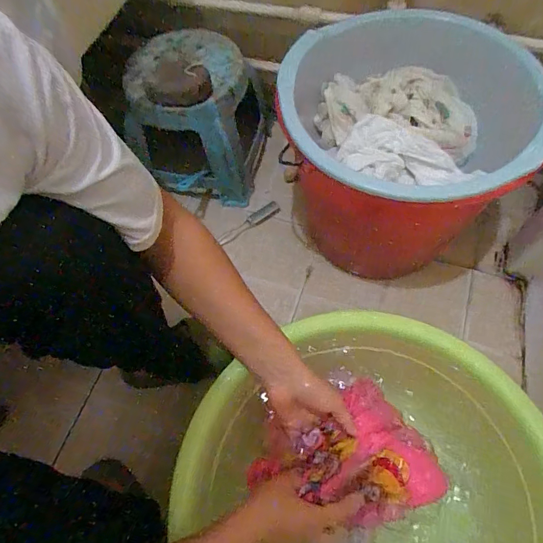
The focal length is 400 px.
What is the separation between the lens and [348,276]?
779mm

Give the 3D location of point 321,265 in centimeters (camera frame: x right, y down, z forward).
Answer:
(10.1, -1.3, 79.7)

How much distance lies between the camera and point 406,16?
1.946 ft

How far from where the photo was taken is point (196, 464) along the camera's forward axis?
1.528 ft

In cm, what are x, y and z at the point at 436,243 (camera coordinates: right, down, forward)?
(36.6, -6.3, 88.0)

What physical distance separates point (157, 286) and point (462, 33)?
574 mm

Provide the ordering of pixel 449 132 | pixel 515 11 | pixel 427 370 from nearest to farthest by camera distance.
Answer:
pixel 427 370
pixel 449 132
pixel 515 11

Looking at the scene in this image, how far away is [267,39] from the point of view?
0.78 metres

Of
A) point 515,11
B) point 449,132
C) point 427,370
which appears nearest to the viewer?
point 427,370

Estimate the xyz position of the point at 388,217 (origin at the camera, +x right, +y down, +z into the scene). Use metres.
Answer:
(0.256, -0.119, 0.868)

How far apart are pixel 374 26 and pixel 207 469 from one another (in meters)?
0.67

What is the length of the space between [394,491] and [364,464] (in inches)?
1.71

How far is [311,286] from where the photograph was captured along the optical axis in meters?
0.78

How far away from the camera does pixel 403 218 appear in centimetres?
87.0

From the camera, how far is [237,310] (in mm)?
450

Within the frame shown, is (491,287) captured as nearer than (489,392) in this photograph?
No

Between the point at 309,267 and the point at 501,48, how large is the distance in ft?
1.53

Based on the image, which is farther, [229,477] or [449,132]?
[449,132]

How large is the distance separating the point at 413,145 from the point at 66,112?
452 millimetres

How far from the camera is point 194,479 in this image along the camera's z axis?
17.91 inches

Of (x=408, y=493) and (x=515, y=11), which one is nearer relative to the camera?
(x=408, y=493)

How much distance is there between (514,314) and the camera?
2.385 feet

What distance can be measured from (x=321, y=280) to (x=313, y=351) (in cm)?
24.0
